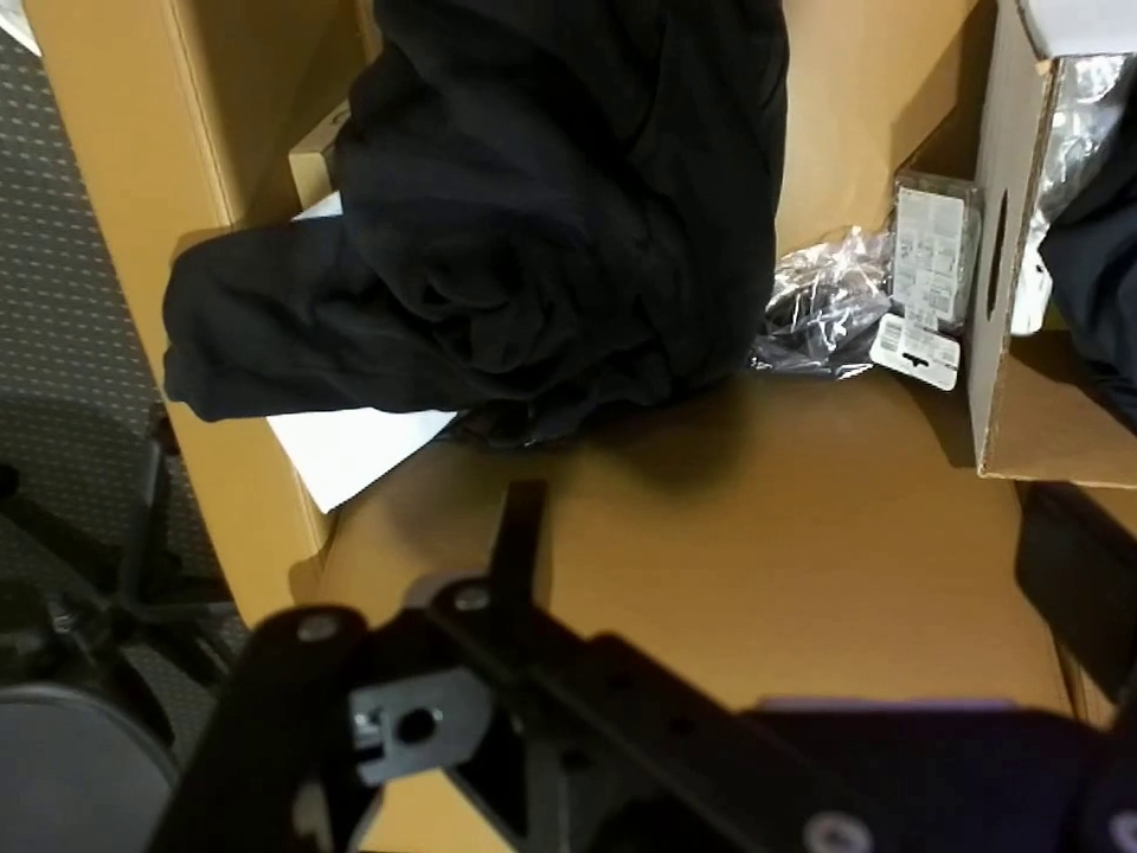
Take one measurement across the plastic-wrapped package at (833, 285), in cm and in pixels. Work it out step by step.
Actual size ≈ 13.6 cm
Endpoints: (807, 374), (850, 230)
Apparent size = √((850 - 807)² + (374 - 230)²) = 150 px
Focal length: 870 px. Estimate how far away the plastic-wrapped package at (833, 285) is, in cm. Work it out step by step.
Depth = focal length × actual size / apparent size = 870 × 13.6 / 150 = 78.9 cm
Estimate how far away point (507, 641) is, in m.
0.107
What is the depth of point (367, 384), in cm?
62.6
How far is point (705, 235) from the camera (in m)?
0.708
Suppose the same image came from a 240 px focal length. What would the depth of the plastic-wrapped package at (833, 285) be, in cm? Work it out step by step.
Depth = focal length × actual size / apparent size = 240 × 13.6 / 150 = 21.8 cm
